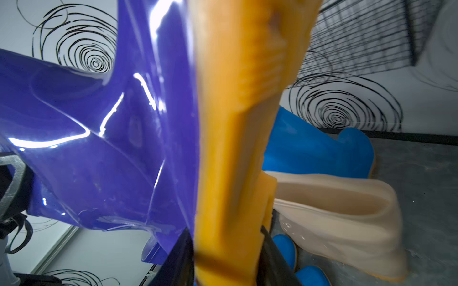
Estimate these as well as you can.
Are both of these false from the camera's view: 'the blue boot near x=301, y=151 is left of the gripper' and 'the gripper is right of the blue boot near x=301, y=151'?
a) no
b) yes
b)
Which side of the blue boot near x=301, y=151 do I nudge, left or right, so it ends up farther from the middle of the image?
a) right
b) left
b)
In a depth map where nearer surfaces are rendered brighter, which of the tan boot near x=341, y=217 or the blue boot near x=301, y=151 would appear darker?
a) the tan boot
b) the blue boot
b)
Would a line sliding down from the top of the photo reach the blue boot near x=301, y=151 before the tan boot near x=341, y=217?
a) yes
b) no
a)
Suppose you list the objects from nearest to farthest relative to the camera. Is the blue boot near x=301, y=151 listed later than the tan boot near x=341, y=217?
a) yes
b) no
a)
